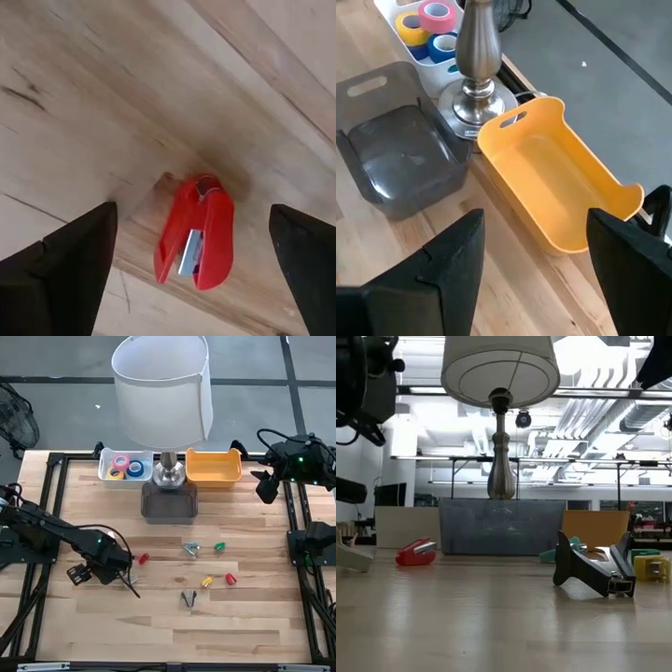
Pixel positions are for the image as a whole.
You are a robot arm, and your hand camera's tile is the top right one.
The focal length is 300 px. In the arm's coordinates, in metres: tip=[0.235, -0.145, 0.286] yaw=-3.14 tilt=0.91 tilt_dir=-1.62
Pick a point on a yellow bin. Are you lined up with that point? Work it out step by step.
Yellow bin: pixel (557, 182)
Going straight down, the gripper lands at: (502, 312)
Offset right in the image ~ 0.077 m
Offset up in the image ~ 0.178 m
Image right, in the arm's axes = (cos(yaw), sin(yaw)) = (cos(-3.14), sin(-3.14)) = (-1.000, -0.002)
Image up, in the arm's axes = (-sin(yaw), cos(yaw)) = (0.002, -1.000)
Move = offset right * image right + offset up * image up = 0.077 * (-1.000, -0.002) + 0.178 * (0.002, -1.000) = (-0.077, -0.178) m
New position = tip + move = (0.235, -0.145) + (-0.077, -0.178) = (0.158, -0.323) m
Distance to move = sqrt((-0.077)**2 + (-0.178)**2) = 0.194 m
Lined up (within 0.02 m)? 0.194 >= 0.02, so no
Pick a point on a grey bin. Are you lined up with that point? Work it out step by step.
Grey bin: pixel (399, 149)
Going straight down, the gripper lands at: (502, 312)
Offset right in the image ~ -0.165 m
Offset up in the image ~ 0.221 m
Image right, in the arm's axes = (cos(yaw), sin(yaw)) = (cos(-3.14), sin(-3.14)) = (-1.000, -0.002)
Image up, in the arm's axes = (-sin(yaw), cos(yaw)) = (0.002, -1.000)
Move = offset right * image right + offset up * image up = -0.165 * (-1.000, -0.002) + 0.221 * (0.002, -1.000) = (0.165, -0.221) m
New position = tip + move = (0.235, -0.145) + (0.165, -0.221) = (0.400, -0.366) m
Distance to move = sqrt(0.165**2 + (-0.221)**2) = 0.276 m
Lined up (within 0.02 m)? 0.276 >= 0.02, so no
